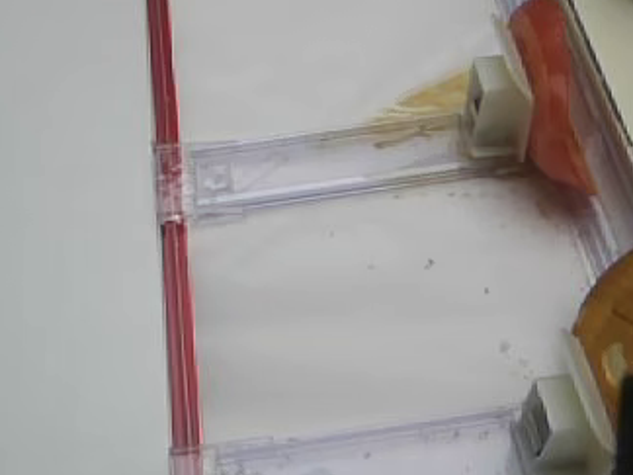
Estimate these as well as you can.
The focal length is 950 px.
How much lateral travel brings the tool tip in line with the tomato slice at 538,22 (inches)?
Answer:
Right: 3.9in
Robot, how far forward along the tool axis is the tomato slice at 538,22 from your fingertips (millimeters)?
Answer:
277mm
